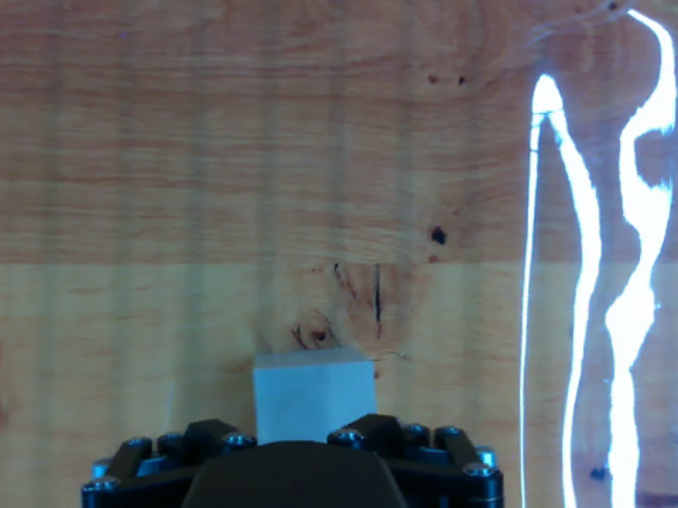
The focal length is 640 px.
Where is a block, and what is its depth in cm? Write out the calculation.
Location: (314, 385)
Opposite edges: (256, 400), (374, 391)
Size in the image = √((374 − 256)² + (400 − 391)²) = 118 px
True size ≈ 5.7 cm
Distance from the camera = focal length × true size / size in the image = 640 × 5.7 / 118 = 30.9 cm
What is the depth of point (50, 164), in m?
0.359
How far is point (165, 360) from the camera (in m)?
0.360
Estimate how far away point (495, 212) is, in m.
0.377
